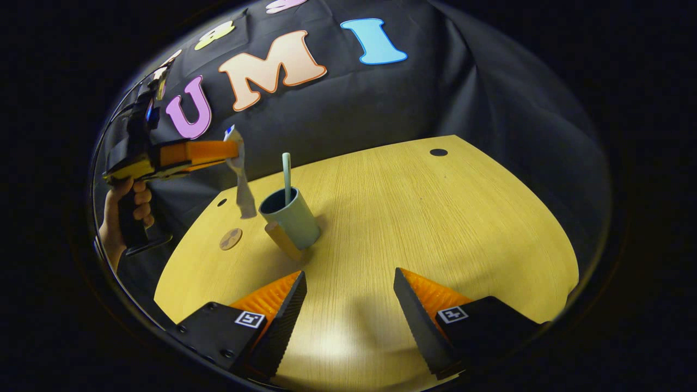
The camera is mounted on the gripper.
In camera coordinates, the pale blue-green cup at column 291, row 218 has a depth of 25.6 cm.
Checking the desktop at column 435, row 228 against the surface at column 372, row 318, the one with less depth is the surface at column 372, row 318.
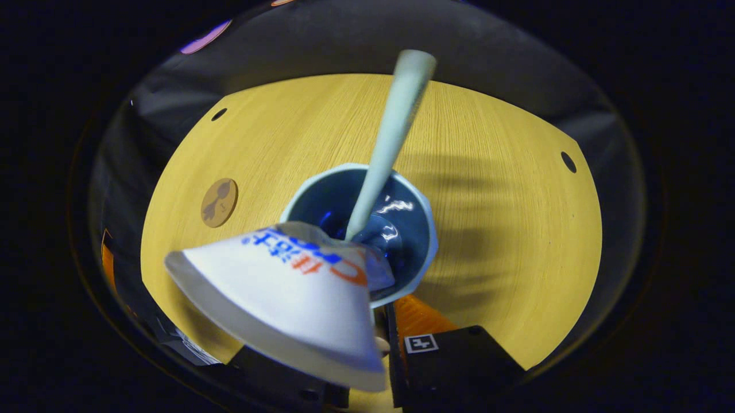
In camera coordinates, the coaster at column 219, row 202 has a depth of 20.6 cm.
Checking the surface at column 360, row 141 against the cup at column 428, row 229, the one with less depth is the cup at column 428, row 229.
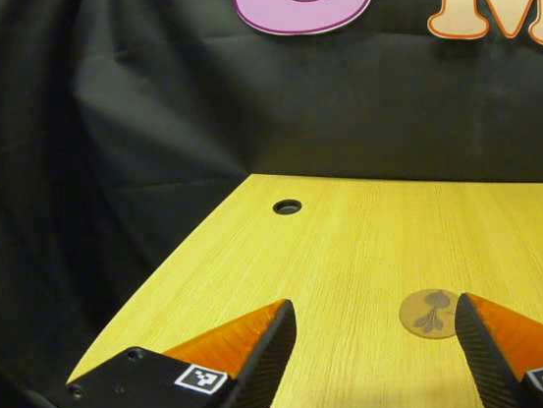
In camera coordinates, the surface at column 141, row 18 has a depth of 63.3 cm.
Checking the surface at column 523, row 42 against the surface at column 386, row 159, the one with less depth is the surface at column 523, row 42.
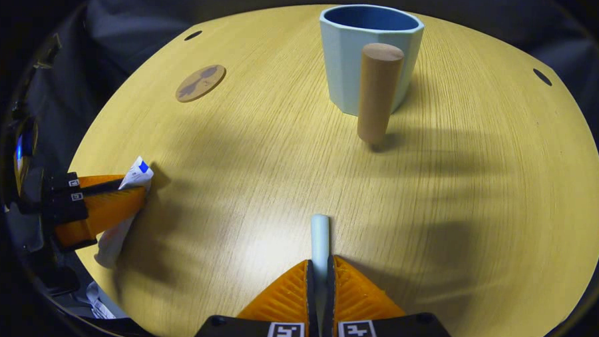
In camera coordinates, the wooden handle at column 378, row 91 has a depth of 10.3 cm.
Checking the pale toothbrush at column 319, row 238 against the surface at column 231, row 170, the one with less depth is the pale toothbrush at column 319, row 238.
